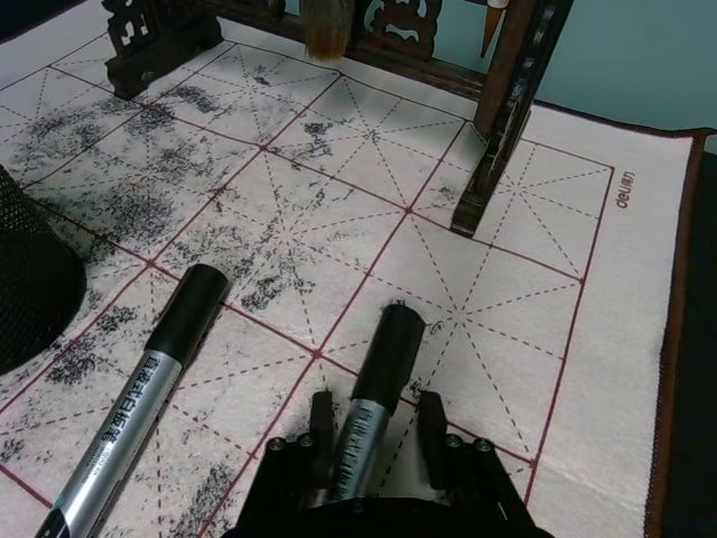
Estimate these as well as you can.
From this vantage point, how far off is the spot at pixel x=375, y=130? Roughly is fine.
29 cm
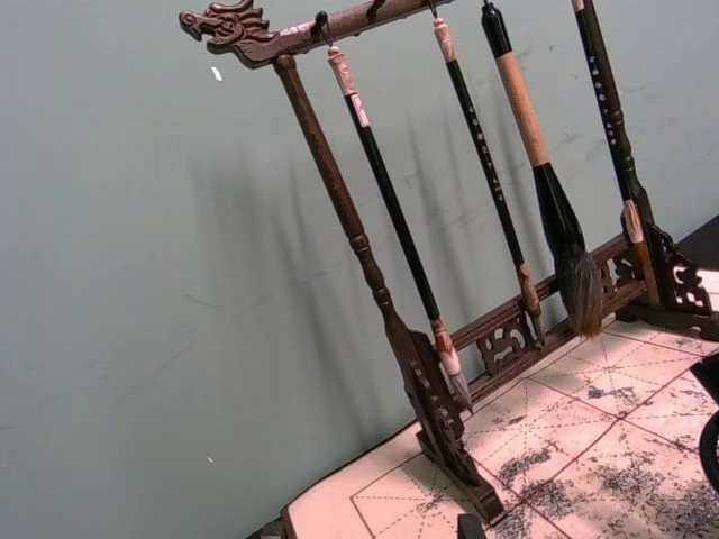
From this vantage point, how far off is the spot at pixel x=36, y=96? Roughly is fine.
39 cm
